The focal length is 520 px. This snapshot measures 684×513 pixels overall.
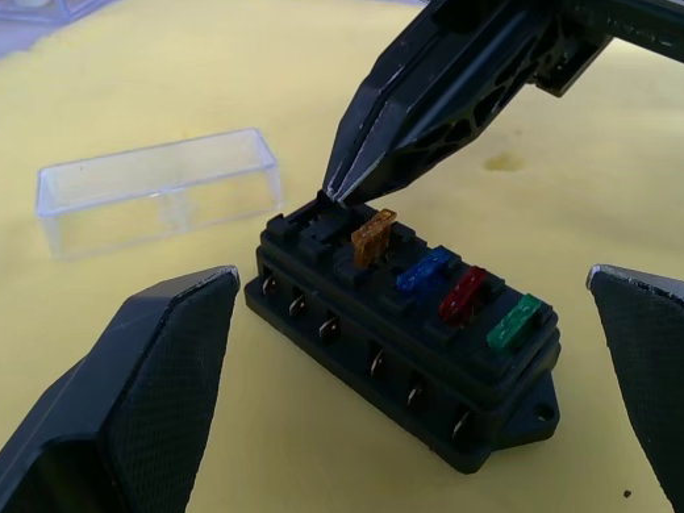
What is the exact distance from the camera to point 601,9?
119mm

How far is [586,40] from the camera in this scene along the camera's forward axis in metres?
0.141

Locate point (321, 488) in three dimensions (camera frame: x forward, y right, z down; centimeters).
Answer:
(13.1, -0.5, 5.8)

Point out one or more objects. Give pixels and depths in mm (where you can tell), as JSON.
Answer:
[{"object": "clear cover", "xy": [154, 191]}, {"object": "fuse box", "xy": [404, 341], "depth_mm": 133}, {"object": "small fuses", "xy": [445, 295], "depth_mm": 141}]

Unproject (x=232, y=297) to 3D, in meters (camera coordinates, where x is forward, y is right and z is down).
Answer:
(0.102, -0.022, 0.008)

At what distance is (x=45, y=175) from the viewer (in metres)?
0.207

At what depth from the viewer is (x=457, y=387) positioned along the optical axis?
0.127 m

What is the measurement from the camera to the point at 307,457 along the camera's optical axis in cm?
13.8

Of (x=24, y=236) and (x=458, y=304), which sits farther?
(x=24, y=236)

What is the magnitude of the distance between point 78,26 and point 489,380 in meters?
0.417

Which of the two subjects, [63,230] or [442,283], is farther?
[63,230]

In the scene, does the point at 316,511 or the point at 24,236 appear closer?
the point at 316,511

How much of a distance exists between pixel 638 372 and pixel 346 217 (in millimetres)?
96

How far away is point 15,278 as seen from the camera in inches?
7.45

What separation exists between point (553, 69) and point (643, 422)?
0.106 m

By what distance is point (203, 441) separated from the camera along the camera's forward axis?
85mm

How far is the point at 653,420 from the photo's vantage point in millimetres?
80

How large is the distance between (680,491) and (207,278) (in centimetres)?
8.1
